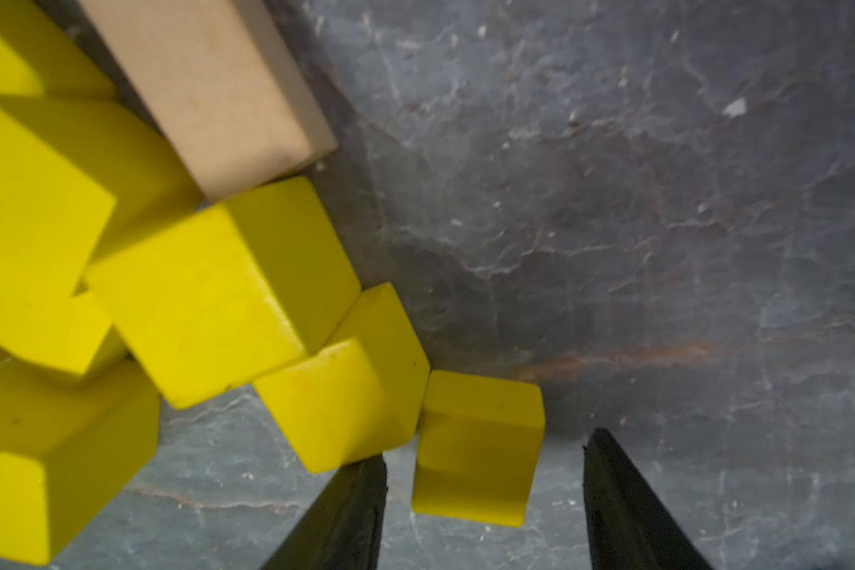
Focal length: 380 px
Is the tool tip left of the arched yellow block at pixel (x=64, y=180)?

Nope.

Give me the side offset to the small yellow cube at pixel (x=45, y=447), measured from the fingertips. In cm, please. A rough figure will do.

Roughly 9 cm left for the small yellow cube at pixel (x=45, y=447).

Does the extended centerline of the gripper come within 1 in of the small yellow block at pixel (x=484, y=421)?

Yep.

